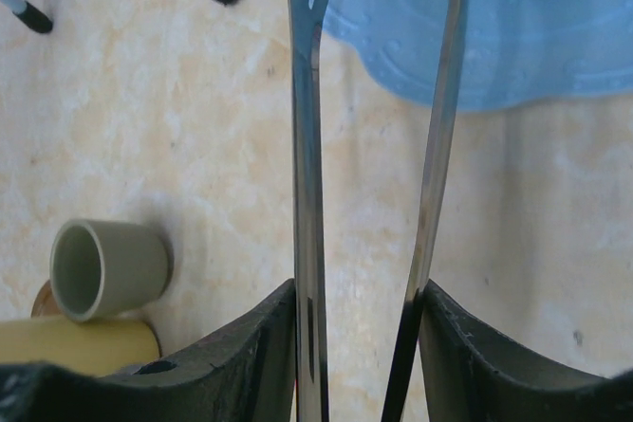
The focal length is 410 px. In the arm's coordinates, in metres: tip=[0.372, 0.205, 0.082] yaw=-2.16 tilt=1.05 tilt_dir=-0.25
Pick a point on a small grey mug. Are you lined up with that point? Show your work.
Small grey mug: pixel (109, 261)
Going straight down, the gripper lands at: (425, 281)
Gap right in the picture ≈ -0.186 m
Gap up in the picture ≈ 0.010 m
Picture right, in the arm's axes = (cos(yaw), sin(yaw)) = (cos(-2.16), sin(-2.16)) = (-0.556, -0.831)
Picture up, in the arm's axes = (-sin(yaw), cos(yaw)) = (0.831, -0.556)
Move = gap right · picture right + gap up · picture up = -0.186 · (-0.556, -0.831) + 0.010 · (0.831, -0.556) = (0.112, 0.149) m
New position = tip + move = (0.372, 0.205) + (0.112, 0.149) = (0.484, 0.354) m
Length of the move = √(0.112² + 0.149²) = 0.186 m
Lined up (within 0.02 m)? 0.186 ≥ 0.02, so no
